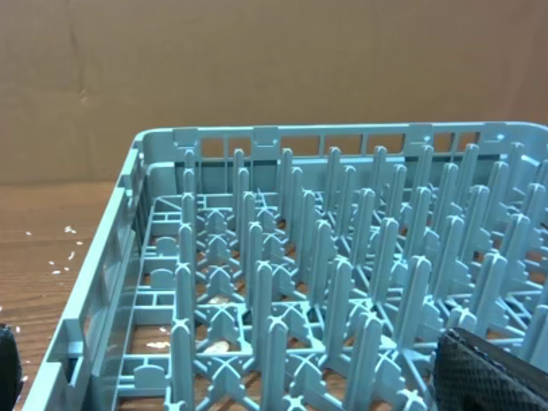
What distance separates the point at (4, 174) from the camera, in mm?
About 579 mm
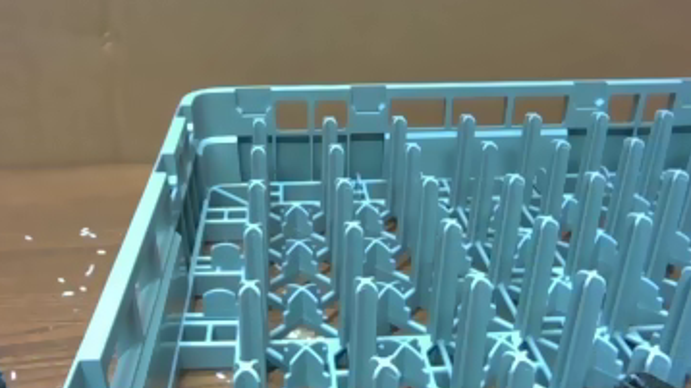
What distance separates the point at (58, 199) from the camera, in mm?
About 543 mm
